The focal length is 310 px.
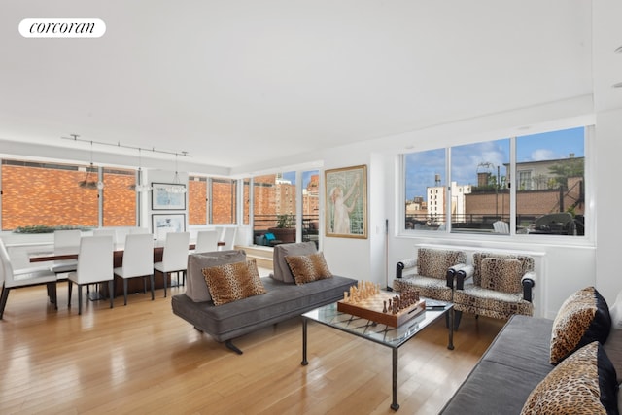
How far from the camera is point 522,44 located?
7.00ft

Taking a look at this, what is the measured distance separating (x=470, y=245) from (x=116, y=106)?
473cm

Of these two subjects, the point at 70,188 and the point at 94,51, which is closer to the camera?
the point at 94,51

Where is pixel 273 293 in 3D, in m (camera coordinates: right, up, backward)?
(-0.41, -0.93, -3.38)

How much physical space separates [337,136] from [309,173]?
6.91ft

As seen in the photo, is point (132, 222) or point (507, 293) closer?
point (507, 293)

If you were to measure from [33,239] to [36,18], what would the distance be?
524cm

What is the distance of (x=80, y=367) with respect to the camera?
2631mm

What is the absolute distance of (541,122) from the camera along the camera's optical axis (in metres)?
3.38

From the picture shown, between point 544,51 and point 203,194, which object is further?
point 203,194

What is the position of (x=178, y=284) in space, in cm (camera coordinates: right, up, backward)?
(-226, -131, -528)

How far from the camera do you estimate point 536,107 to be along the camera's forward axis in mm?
3389

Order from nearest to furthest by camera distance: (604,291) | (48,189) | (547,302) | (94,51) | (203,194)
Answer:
(94,51) < (604,291) < (547,302) < (48,189) < (203,194)

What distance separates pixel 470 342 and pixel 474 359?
38 centimetres

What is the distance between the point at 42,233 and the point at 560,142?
8251 mm

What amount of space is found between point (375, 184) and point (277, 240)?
3430 millimetres

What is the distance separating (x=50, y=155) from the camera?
17.7 ft

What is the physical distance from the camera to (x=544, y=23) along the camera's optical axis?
1899 mm

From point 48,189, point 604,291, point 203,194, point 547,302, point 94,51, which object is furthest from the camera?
point 203,194

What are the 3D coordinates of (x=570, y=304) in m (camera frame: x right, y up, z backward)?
(1.71, -0.64, -2.04)

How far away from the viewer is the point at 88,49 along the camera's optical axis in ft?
7.15

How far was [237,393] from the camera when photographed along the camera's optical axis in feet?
7.47

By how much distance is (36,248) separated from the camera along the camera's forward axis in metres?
5.15
